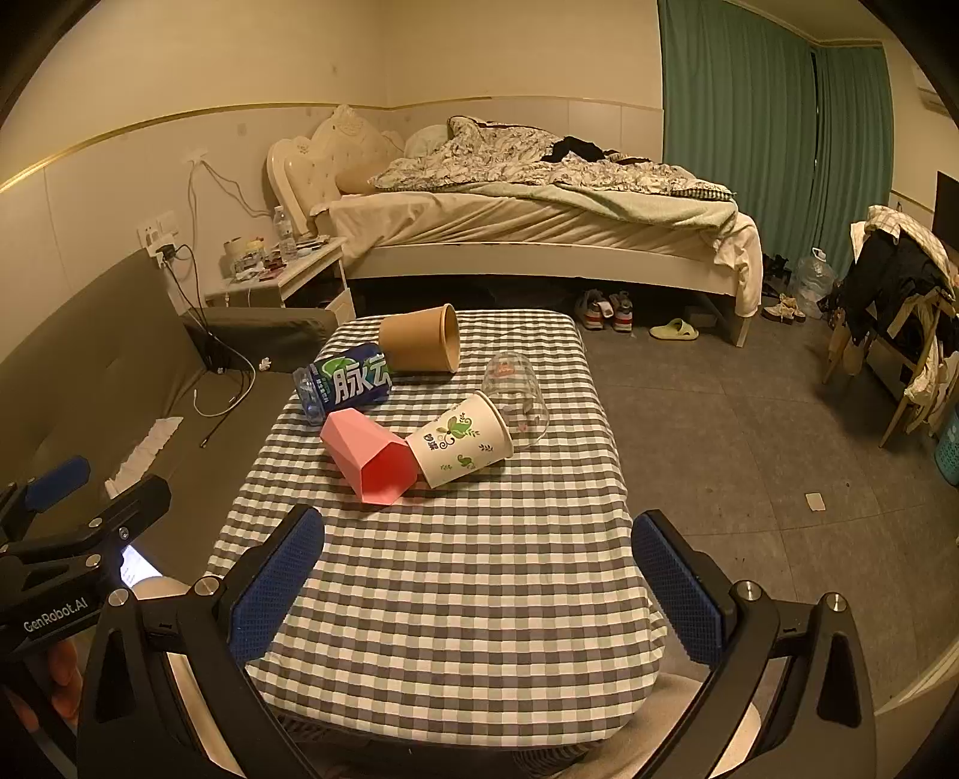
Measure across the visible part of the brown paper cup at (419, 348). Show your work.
Actual span ≈ 8.0 cm
Opposite edges: (414, 311), (424, 375)
Span in pixels = √((424 - 414)² + (375 - 311)²) = 65 px
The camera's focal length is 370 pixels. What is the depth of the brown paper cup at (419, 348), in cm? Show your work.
Distance = focal length · actual span / span in pixels = 370 · 8.0 / 65 = 45.5 cm
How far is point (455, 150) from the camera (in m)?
1.467
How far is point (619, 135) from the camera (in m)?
2.046
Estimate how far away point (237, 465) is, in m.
0.634
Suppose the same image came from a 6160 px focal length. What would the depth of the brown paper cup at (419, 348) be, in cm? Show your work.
Distance = focal length · actual span / span in pixels = 6160 · 8.0 / 65 = 758.2 cm
